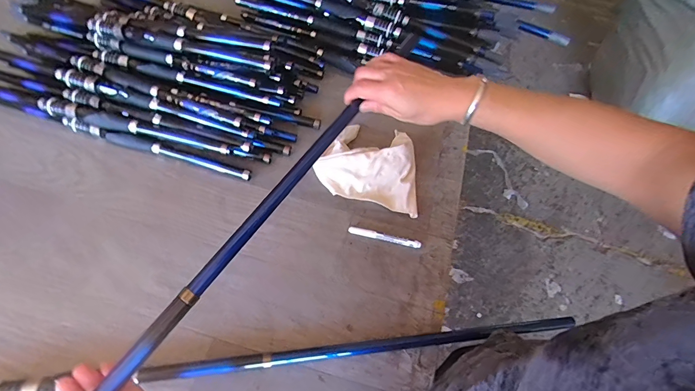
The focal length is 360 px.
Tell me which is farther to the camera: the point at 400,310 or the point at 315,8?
the point at 315,8

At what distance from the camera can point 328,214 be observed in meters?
0.623

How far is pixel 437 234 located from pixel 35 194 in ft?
2.183

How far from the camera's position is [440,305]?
559 millimetres

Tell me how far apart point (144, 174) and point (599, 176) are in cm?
66.7

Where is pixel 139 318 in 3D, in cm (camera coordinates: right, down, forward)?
(-29.8, 17.6, 51.3)

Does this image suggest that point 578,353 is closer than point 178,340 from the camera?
Yes

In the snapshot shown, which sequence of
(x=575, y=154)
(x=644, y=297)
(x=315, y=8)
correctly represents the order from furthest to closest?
(x=644, y=297) → (x=315, y=8) → (x=575, y=154)

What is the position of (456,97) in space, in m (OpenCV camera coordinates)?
(0.125, -0.113, 0.413)

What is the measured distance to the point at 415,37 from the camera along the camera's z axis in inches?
28.54

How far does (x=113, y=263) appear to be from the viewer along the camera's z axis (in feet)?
1.791

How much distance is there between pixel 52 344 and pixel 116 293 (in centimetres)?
9.4

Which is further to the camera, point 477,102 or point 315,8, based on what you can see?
point 315,8

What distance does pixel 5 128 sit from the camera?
2.095 ft

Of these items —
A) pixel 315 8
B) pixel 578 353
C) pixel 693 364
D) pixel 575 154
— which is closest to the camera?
pixel 693 364

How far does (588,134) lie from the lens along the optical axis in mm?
365

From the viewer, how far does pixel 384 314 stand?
0.547m

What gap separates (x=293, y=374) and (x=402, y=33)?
65.2 cm

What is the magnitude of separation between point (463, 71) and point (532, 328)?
50.9cm

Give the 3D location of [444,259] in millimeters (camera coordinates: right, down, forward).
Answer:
(160, 105, 593)

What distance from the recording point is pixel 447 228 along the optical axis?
2.054 ft

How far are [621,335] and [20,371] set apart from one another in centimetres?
66.5

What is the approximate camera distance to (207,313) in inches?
20.55
